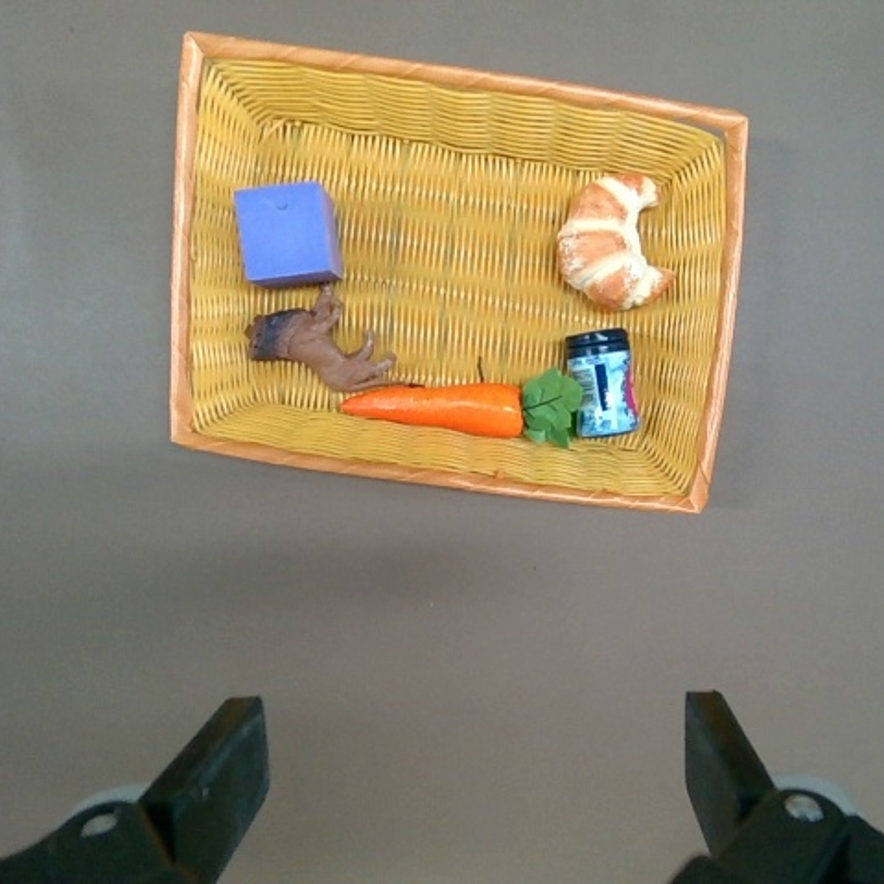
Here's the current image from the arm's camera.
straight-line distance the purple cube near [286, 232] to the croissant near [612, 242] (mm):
232
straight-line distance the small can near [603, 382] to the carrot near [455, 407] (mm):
113
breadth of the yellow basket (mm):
396
